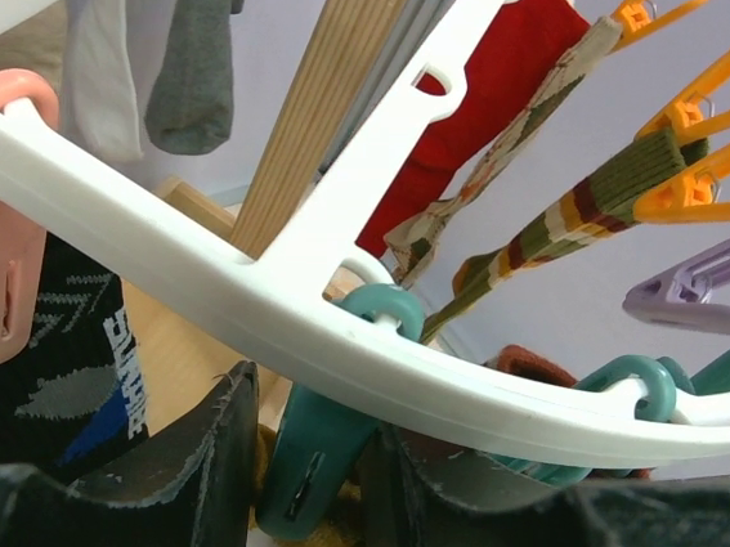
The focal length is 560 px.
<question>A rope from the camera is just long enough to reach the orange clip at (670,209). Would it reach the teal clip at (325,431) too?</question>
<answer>yes</answer>
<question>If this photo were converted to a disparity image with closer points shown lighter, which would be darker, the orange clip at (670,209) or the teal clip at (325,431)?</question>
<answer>the orange clip</answer>
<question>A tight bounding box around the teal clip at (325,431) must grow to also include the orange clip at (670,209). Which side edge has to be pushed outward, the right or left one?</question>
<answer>right</answer>
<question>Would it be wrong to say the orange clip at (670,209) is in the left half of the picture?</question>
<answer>yes</answer>
